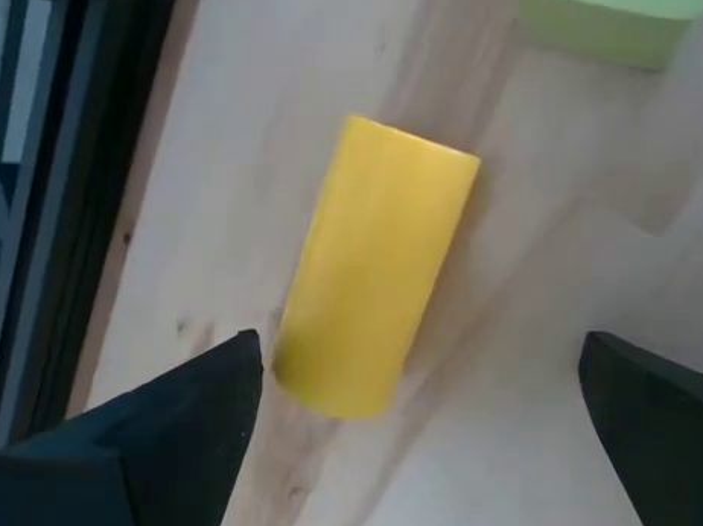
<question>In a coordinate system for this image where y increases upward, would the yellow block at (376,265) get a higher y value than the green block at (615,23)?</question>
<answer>no</answer>
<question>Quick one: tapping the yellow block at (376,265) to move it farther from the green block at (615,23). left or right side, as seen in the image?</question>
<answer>right</answer>
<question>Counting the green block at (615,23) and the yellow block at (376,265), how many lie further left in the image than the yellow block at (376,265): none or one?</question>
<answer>none</answer>
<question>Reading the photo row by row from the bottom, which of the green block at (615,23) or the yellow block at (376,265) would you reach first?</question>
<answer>the yellow block</answer>
